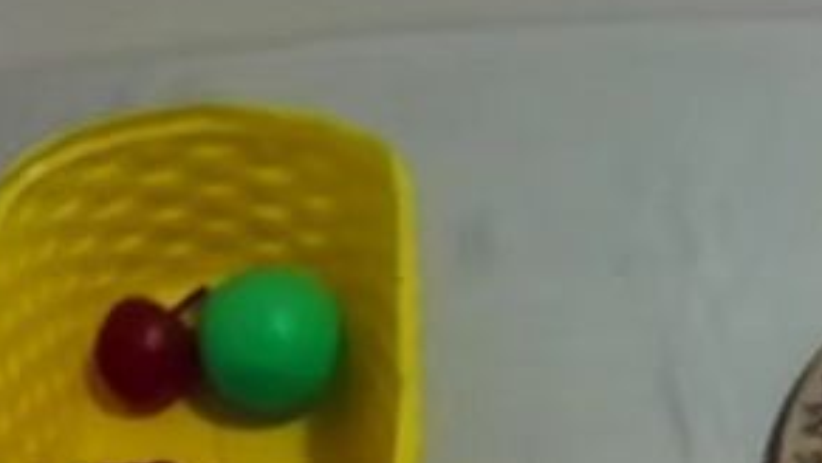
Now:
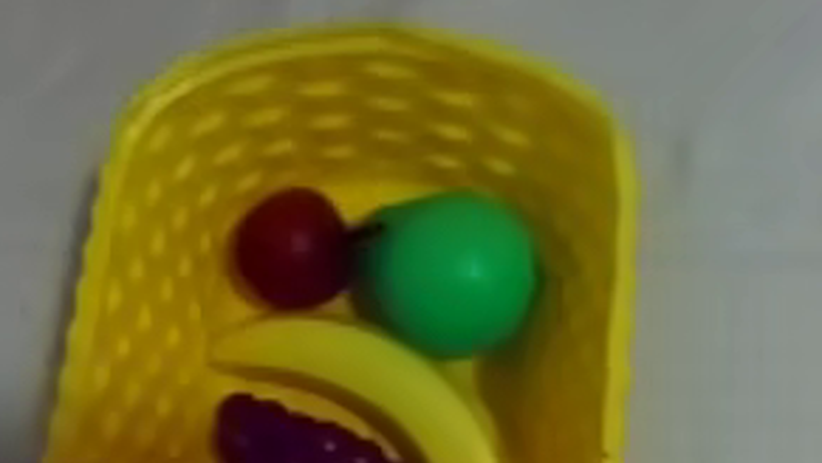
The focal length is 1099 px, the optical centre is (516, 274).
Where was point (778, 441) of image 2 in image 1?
[593, 450]
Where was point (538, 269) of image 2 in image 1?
[350, 307]
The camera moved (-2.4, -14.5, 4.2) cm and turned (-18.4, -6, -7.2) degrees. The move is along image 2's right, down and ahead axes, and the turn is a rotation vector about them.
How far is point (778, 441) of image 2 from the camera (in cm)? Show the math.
In image 1: (593, 450)
Lens distortion: small
Corrected for the turn = (593, 450) rotated by (18.4, 6, 7.2) degrees = (710, 110)
Parallax in y = 110 - 441 = -331 px
Pixels from centre = 110 - 274 = -164 px
Depth = (focal length * move down - pixels from centre * move ahead) / parallax = (1099 * (-14.5) - (-164) * 4.2) / (-331) = (-15935.5 - (-688.8)) / (-331) = -15246.7 / (-331) = 46.1 cm
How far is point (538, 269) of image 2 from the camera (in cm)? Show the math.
In image 1: (350, 307)
Lens distortion: small
Corrected for the turn = (350, 307) rotated by (18.4, 6, 7.2) degrees = (482, -68)
Parallax in y = -68 - 269 = -337 px
Pixels from centre = -68 - 274 = -342 px
Depth = (focal length * move down - pixels from centre * move ahead) / parallax = (1099 * (-14.5) - (-342) * 4.2) / (-337) = (-15935.5 - (-1436.4)) / (-337) = -14499.1 / (-337) = 43.0 cm
